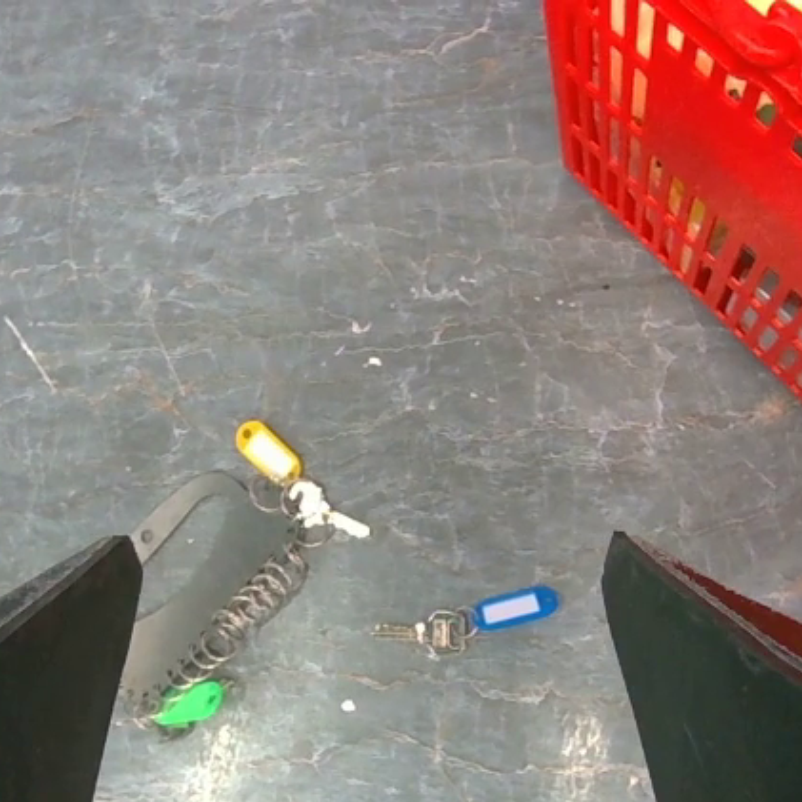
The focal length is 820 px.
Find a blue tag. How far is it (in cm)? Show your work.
Location: (503, 610)
Edge pixels: (473, 619), (559, 597)
Span in the image = √((559 - 473)² + (619 - 597)²) = 89 px
Actual span ≈ 4.9 cm
Distance from the camera = focal length · actual span / span in the image = 820 · 4.9 / 89 = 45.1 cm
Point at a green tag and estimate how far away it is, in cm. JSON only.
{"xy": [195, 703], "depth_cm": 45.8}
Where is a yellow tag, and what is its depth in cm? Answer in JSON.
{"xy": [261, 448], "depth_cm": 49.7}
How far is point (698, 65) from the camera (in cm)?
31.0
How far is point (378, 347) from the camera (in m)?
0.505
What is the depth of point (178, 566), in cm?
49.4
